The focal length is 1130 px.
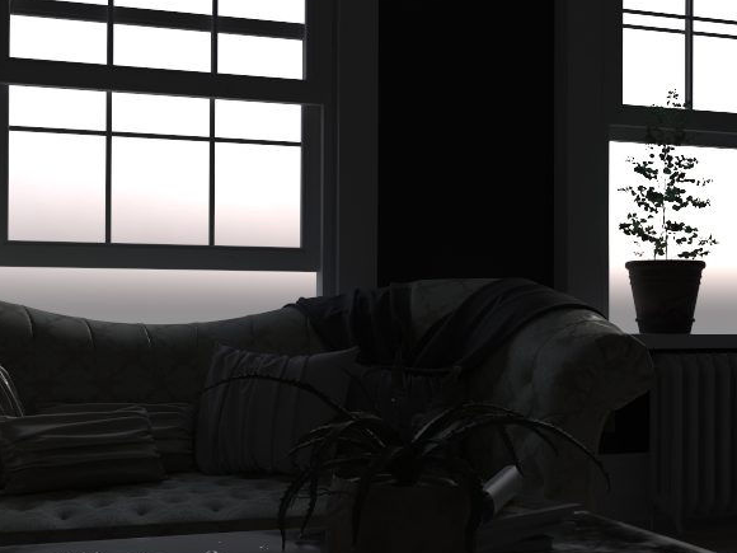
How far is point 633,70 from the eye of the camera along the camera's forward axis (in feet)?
17.8

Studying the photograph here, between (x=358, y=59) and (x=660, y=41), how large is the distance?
157 centimetres

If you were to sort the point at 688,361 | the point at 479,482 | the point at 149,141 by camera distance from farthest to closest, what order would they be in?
the point at 688,361
the point at 149,141
the point at 479,482

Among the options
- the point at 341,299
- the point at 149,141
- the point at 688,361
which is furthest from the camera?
the point at 688,361

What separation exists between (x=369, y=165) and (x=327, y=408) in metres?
1.44

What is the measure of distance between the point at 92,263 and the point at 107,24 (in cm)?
97

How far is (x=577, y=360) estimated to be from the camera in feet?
11.5

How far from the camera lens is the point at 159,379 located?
4.03 metres

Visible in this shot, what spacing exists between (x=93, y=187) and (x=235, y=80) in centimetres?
74

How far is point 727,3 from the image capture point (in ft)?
18.4

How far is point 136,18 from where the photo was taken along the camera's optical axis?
466 cm

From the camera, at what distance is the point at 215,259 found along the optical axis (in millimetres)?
4761

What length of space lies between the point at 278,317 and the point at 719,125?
8.43ft

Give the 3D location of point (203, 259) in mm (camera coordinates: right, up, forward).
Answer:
(-691, 69, 4742)

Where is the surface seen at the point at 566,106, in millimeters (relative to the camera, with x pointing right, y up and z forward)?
(919, 791, 5253)

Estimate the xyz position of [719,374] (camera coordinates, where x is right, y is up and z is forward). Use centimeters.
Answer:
(163, -46, 521)

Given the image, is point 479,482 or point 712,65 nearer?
point 479,482

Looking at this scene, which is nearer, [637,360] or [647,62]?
[637,360]

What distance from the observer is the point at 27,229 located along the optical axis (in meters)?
4.54

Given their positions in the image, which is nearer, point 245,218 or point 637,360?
point 637,360

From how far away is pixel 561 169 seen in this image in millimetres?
5287

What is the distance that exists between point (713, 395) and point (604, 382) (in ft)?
6.12

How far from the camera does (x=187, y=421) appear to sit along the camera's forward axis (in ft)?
12.8
